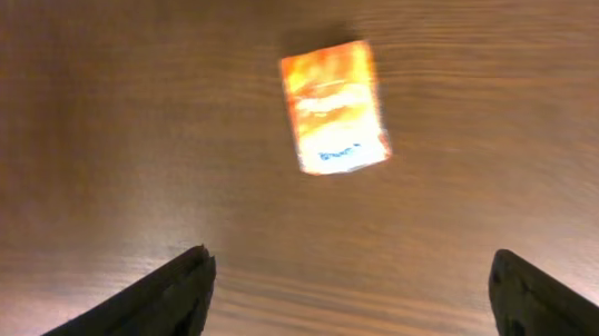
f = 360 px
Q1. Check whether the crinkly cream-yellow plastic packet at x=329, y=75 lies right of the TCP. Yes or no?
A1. no

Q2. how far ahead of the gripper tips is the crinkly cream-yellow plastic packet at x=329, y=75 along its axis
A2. approx. 14.2 cm

